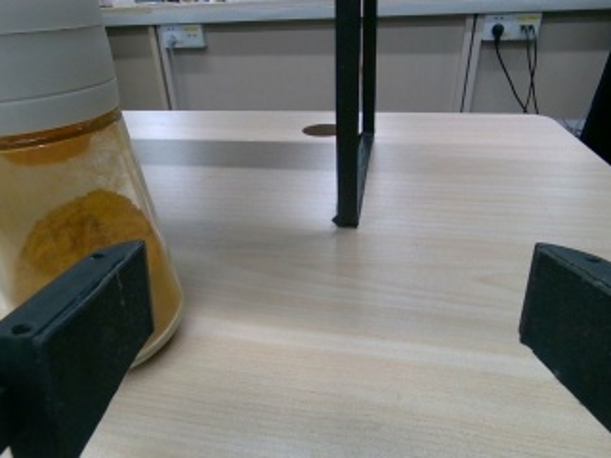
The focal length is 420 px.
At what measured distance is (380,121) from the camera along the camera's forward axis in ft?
1.765

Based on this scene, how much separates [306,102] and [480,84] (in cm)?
63.1

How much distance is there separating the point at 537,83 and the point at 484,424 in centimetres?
158.6

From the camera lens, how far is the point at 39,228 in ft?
0.504

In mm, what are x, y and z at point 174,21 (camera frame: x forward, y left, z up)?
(1528, 488, 772)

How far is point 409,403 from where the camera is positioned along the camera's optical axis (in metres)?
0.174

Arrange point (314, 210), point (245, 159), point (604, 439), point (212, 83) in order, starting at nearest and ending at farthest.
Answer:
1. point (604, 439)
2. point (314, 210)
3. point (245, 159)
4. point (212, 83)

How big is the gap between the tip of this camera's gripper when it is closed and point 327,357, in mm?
99

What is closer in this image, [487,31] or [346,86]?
[346,86]

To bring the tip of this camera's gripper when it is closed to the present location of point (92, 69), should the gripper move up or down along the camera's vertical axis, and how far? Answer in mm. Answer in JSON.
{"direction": "up", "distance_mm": 66}

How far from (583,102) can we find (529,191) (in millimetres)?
1409

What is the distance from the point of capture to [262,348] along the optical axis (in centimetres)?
20.3

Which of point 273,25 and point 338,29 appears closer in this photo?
point 338,29

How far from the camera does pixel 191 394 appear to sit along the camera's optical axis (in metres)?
0.180

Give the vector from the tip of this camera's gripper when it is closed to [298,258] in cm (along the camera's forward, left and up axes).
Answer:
(15.9, 1.1, -1.1)

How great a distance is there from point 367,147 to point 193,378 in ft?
1.028

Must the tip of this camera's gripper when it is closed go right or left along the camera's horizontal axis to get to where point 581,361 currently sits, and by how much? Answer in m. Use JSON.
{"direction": "right", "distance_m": 0.048}

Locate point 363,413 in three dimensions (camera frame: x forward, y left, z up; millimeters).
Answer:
(170, -24, -76)

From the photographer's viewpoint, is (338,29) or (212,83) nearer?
(338,29)

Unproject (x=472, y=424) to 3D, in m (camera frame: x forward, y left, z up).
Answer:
(0.165, -0.066, -0.077)

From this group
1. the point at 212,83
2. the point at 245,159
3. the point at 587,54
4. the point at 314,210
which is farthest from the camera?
the point at 212,83

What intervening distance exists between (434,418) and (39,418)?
5.87 inches

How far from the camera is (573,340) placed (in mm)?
84

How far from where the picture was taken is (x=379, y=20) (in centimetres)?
143.2

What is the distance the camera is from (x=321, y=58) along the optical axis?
152.8 centimetres

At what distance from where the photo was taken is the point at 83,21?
0.456 ft

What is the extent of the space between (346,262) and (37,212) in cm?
17.2
